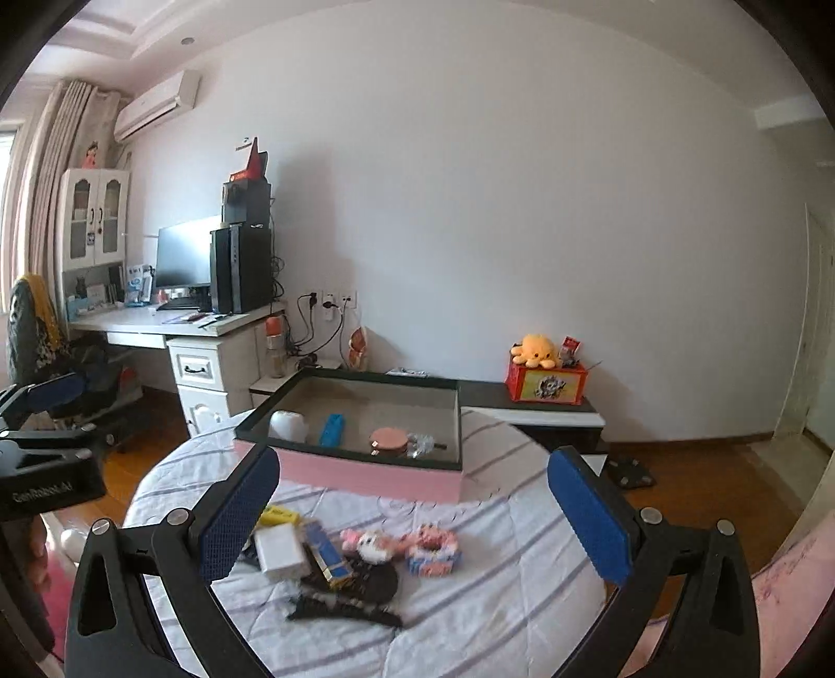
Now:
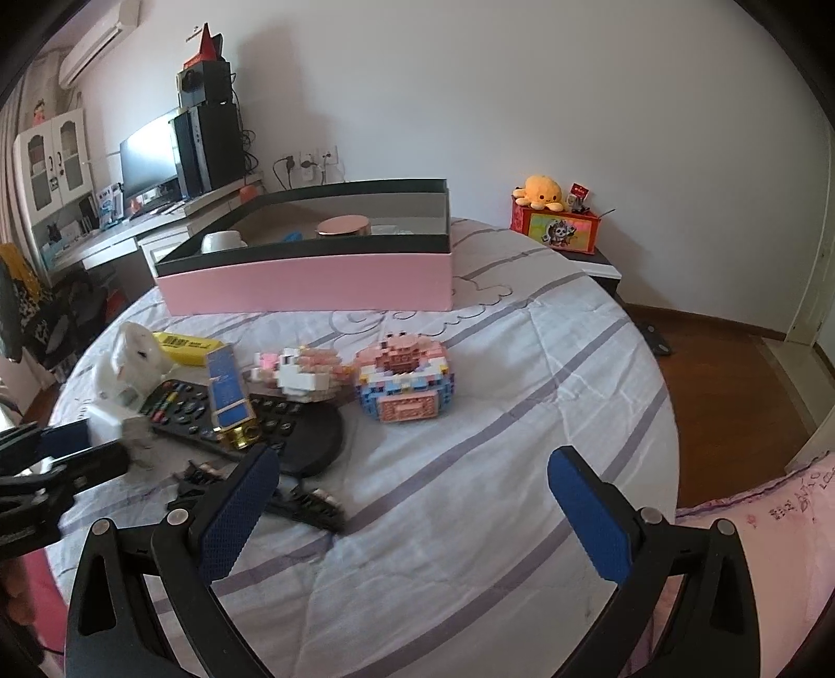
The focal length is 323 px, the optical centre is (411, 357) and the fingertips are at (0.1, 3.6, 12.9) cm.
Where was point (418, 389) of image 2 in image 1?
[441, 561]
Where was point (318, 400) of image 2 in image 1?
[383, 563]
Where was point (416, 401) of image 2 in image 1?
[440, 567]
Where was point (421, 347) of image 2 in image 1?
[442, 536]
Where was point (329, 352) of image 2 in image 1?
[390, 536]
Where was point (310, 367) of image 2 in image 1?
[382, 547]
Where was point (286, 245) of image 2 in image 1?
[347, 451]
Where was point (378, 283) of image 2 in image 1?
[411, 485]
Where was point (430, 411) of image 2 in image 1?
[447, 572]
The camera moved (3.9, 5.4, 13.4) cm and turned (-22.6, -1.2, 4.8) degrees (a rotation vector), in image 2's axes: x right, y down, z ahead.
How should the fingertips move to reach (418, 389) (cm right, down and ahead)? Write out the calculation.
Match in image 1: (441, 561)
Lens distortion: too large to triangulate
Estimated depth ~ 15.1 cm
Right of the camera = (x - centre x) * depth / focal length = (418 - 411) * 15.1 / 323 = 0.3 cm
Down from the camera = (y - centre y) * depth / focal length = (389 - 357) * 15.1 / 323 = 1.5 cm
From the fingertips = (right, down, depth) - fingertips = (0.3, 1.5, 15.1) - (0.1, 3.6, 12.9) = (0.2, -2.1, 2.2) cm
Is that point where the fingertips would close? no
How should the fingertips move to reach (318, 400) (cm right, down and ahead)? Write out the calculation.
Match in image 1: (383, 563)
Lens distortion: noticeable, but triangulation still works here
With the camera's turn undone = (383, 563) rotated by (22.6, 1.2, -4.8) degrees = (403, 415)
Parallax in x = 403 - 318 = 85 px
Pixels from centre = 403 - 411 = -8 px
Depth = (focal length * move right - pixels from centre * move ahead) / parallax = (323 * 3.9 - (-8) * 13.4) / 85 = (1259.7 - (-107.2)) / 85 = 1366.9 / 85 = 16.1 cm
Right of the camera ~ -4.8 cm
Down from the camera ~ 2.2 cm
From the fingertips = (right, down, depth) - fingertips = (-4.8, 2.2, 16.1) - (0.1, 3.6, 12.9) = (-4.9, -1.4, 3.2) cm
Is that point where the fingertips would close? no
